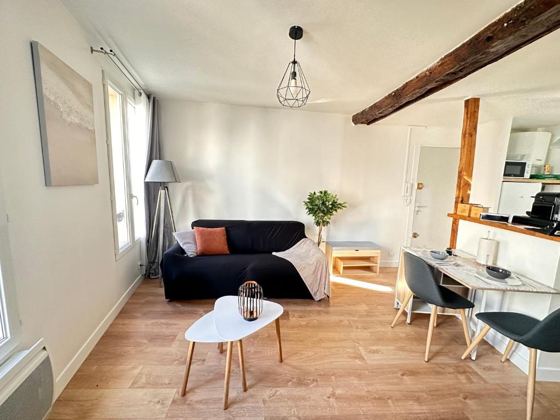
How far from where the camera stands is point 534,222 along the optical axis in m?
1.92

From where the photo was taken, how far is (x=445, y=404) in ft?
4.85

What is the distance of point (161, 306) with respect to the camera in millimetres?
2480

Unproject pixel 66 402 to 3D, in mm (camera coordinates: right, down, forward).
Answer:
(-1351, 1216, 1410)

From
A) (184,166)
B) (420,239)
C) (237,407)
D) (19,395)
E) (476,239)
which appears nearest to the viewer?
(19,395)

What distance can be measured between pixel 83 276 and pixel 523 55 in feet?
12.7

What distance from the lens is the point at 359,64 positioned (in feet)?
6.79

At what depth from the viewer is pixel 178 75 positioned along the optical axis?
8.01 feet

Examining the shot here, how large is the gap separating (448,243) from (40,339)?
5.28 m

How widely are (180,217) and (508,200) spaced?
16.4ft

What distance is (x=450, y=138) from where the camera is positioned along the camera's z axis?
3.80 metres

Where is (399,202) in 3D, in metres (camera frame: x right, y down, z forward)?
(2.10, -0.14, 3.92)

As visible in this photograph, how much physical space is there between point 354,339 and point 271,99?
119 inches

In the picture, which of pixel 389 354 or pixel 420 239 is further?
pixel 420 239

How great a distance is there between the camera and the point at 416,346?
78.7 inches

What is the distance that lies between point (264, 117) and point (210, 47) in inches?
64.5

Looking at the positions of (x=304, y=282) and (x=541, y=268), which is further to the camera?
(x=304, y=282)

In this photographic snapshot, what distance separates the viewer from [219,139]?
3432 mm

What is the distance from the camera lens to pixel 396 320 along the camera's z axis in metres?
2.26

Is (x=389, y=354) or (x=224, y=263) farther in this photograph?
(x=224, y=263)

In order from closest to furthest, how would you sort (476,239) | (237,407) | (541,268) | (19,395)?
(19,395)
(237,407)
(541,268)
(476,239)

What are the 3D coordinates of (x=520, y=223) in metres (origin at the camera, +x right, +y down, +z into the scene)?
(2.23, 0.12, 2.06)

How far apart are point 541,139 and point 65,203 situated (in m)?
5.79
